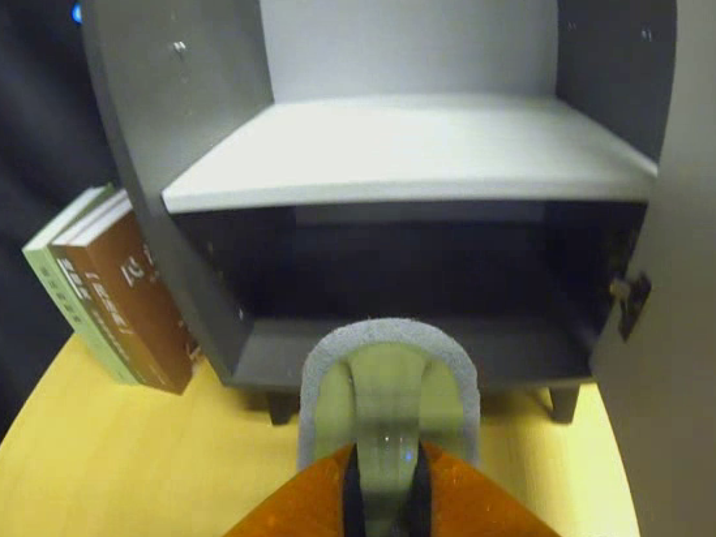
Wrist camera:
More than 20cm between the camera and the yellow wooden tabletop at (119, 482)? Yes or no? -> Yes.
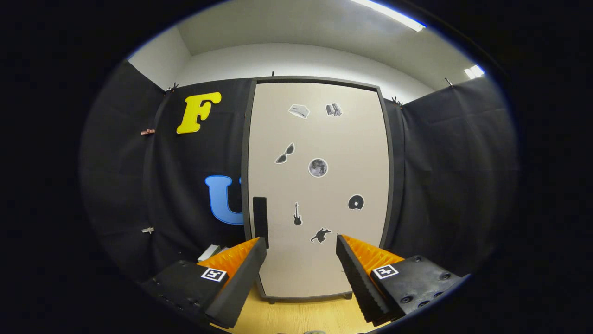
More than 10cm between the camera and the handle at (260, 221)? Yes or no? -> Yes.
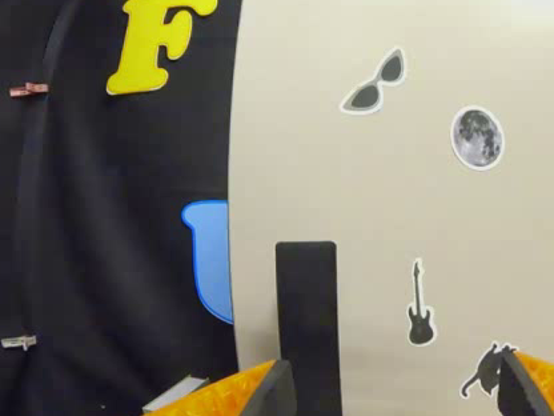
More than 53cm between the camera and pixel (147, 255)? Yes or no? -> Yes.
